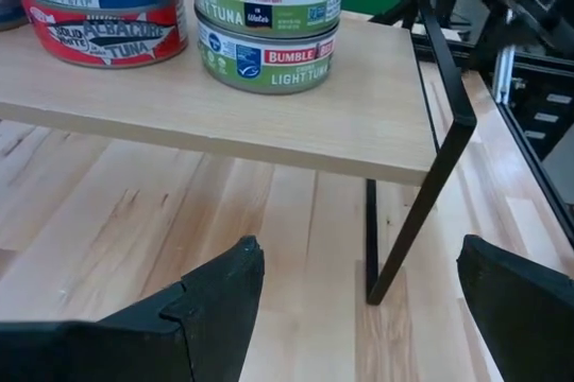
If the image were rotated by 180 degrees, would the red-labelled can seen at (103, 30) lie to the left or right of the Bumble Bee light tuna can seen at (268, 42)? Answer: Right
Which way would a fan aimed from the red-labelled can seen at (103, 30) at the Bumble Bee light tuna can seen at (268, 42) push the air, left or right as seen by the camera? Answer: Right
